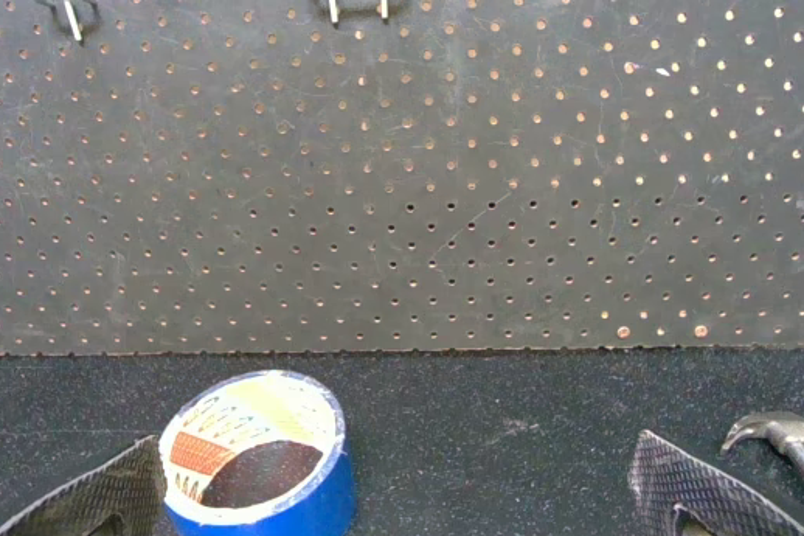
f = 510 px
The blue tape located at (x=295, y=535) vs. the dark pegboard located at (x=481, y=173): which is closer to the gripper fingertips?
(a) the blue tape
(b) the dark pegboard
(a)
Look at the dark pegboard located at (x=481, y=173): is the hammer located at (x=792, y=432) to its left or its right in the photo?
(a) left
(b) right
(b)
in the picture, is the hammer located at (x=792, y=432) down or up relative to the dark pegboard located at (x=481, y=173)?
(a) up
(b) down
(b)
i'm wondering: would 2.9 in forward leave the fingertips short of the hammer located at (x=792, y=432)?
(a) Yes
(b) No
(a)
